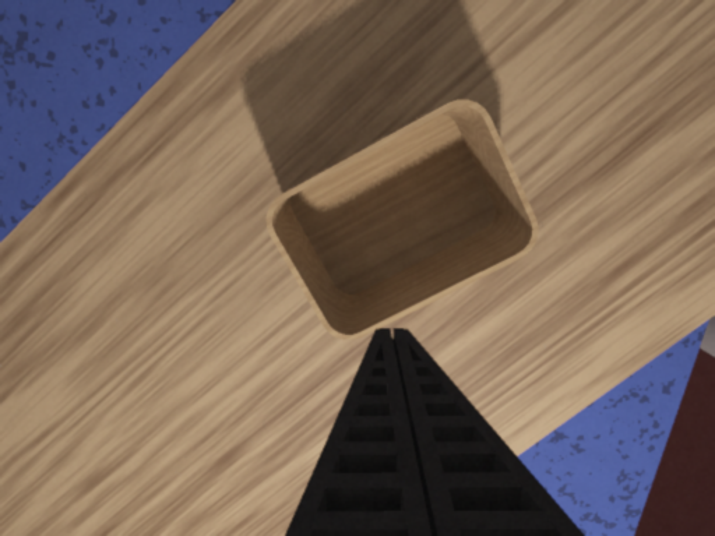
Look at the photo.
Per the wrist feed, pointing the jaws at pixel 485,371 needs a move down.
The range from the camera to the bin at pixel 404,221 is 29 cm.
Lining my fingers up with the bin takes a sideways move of 2 cm right.
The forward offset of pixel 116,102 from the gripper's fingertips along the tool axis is 17 cm.
